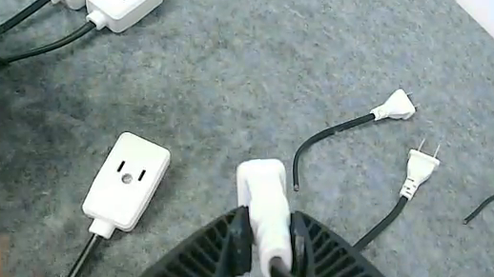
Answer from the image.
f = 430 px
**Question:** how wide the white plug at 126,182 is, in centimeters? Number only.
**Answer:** 3.0

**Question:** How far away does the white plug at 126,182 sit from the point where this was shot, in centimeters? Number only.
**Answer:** 23.6

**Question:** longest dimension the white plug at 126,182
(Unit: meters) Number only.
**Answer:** 0.056

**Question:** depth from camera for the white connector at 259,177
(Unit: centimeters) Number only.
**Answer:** 13.9

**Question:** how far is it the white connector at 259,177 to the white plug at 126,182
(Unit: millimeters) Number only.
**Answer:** 128

